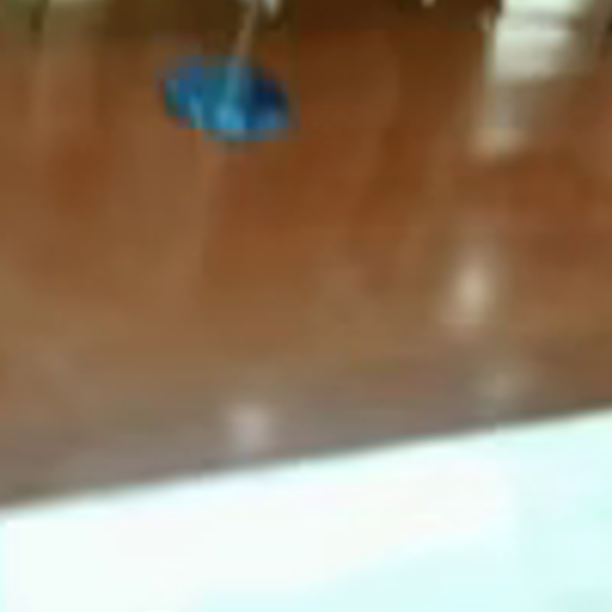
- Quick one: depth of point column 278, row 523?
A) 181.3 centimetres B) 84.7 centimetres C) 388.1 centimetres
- B) 84.7 centimetres
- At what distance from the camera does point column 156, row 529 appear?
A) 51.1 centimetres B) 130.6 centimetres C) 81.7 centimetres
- C) 81.7 centimetres
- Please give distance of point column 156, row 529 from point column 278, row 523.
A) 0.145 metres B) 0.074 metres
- B) 0.074 metres
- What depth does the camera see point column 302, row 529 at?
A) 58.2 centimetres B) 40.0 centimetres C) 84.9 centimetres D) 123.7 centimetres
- C) 84.9 centimetres
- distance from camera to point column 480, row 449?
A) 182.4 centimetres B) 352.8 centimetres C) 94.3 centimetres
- C) 94.3 centimetres
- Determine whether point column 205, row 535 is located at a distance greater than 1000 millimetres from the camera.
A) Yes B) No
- B) No
